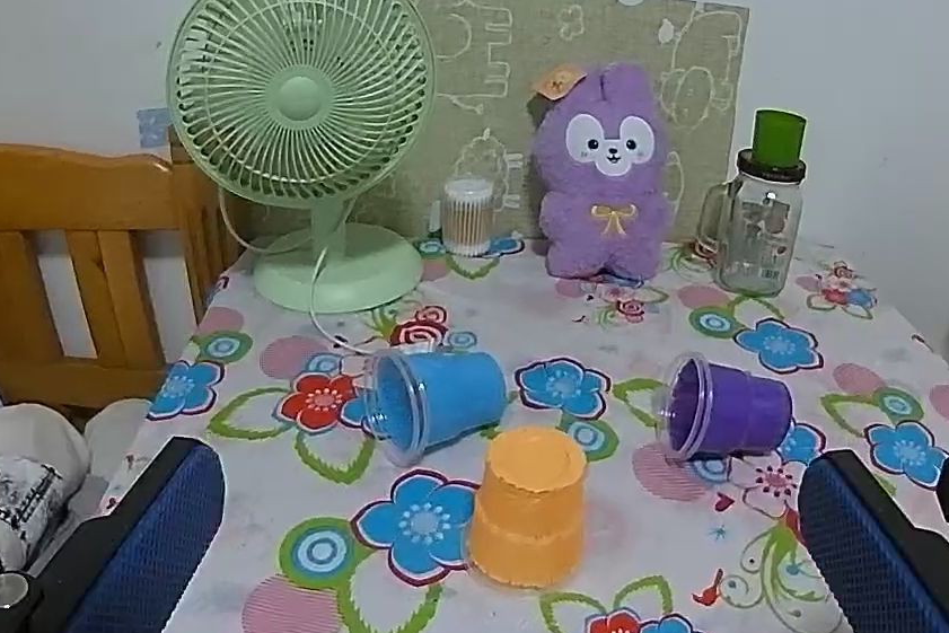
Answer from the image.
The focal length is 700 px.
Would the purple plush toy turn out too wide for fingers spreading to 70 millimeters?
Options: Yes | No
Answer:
Yes
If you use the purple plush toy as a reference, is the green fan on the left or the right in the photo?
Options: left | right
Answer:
left
